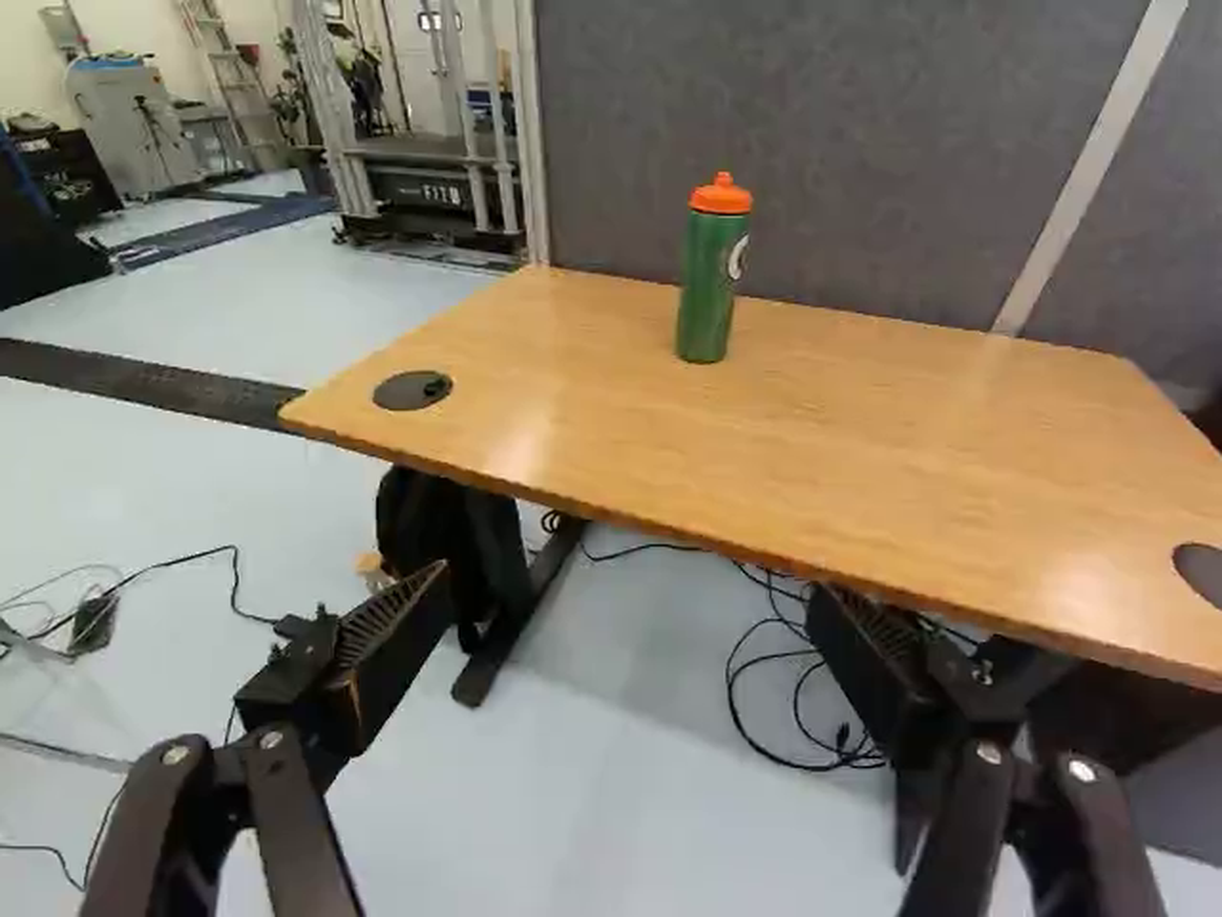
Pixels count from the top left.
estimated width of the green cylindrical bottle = 3 inches
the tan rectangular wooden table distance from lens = 20 inches
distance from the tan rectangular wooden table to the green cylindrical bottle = 10 inches
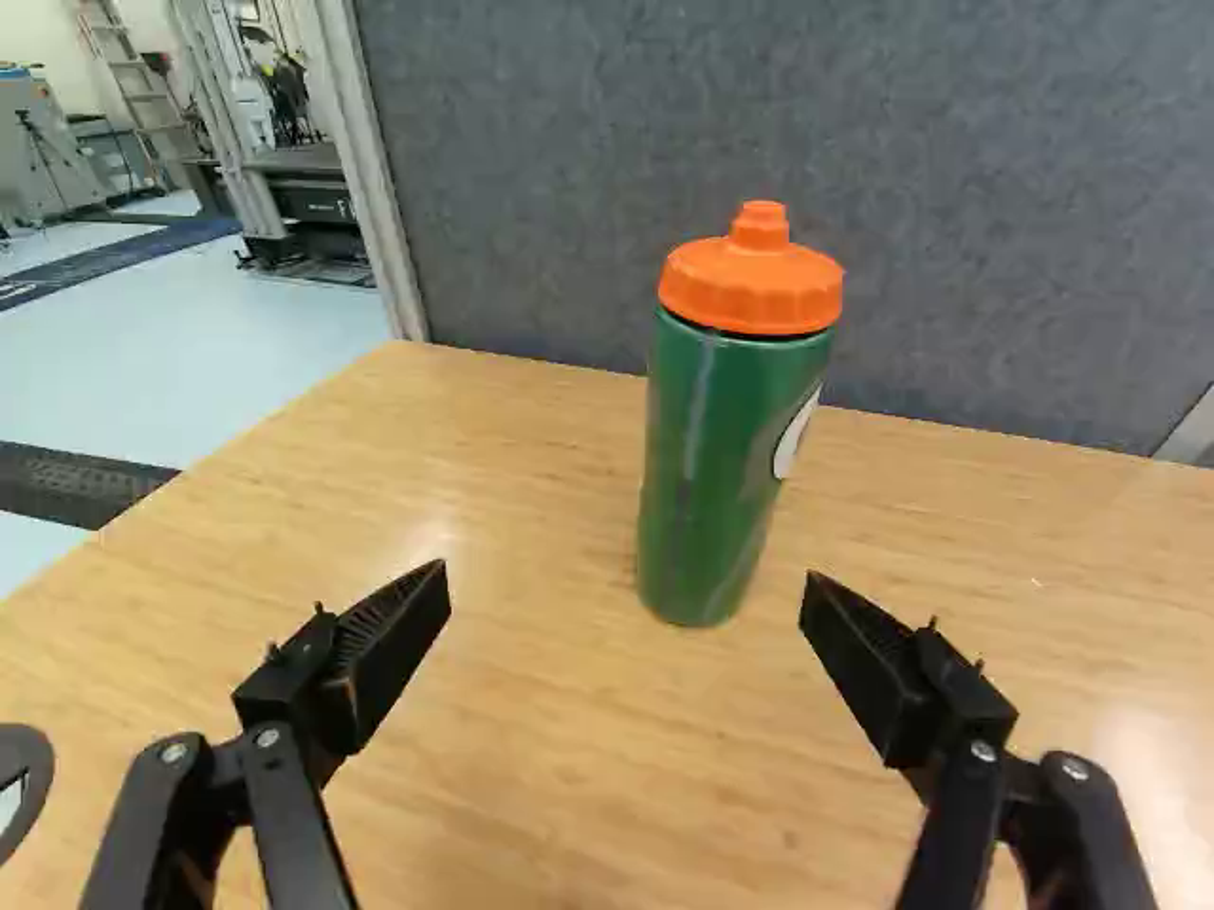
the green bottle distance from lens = 7 inches
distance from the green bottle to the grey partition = 14 inches
